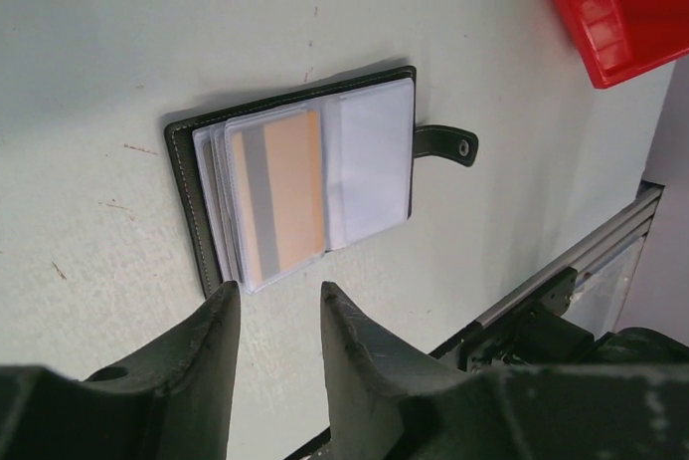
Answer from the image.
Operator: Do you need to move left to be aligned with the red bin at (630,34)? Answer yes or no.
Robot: No.
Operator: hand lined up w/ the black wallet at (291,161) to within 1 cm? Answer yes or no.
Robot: No.
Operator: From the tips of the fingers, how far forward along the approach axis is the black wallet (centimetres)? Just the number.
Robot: 9.5
